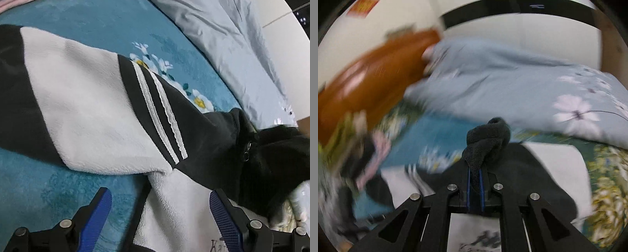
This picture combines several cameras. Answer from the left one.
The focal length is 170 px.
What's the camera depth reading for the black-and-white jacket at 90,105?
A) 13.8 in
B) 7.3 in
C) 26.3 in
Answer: B)
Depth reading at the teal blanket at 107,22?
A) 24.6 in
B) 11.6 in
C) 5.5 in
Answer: B)
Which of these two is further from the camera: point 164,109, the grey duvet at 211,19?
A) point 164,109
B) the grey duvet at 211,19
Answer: B)
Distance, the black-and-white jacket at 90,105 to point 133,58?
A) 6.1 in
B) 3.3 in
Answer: A)
